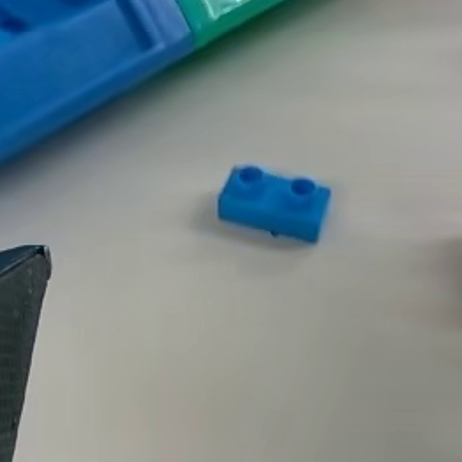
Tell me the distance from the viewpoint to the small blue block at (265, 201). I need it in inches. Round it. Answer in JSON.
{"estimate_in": 8}
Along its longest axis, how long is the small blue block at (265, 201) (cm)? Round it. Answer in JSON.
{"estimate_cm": 3}
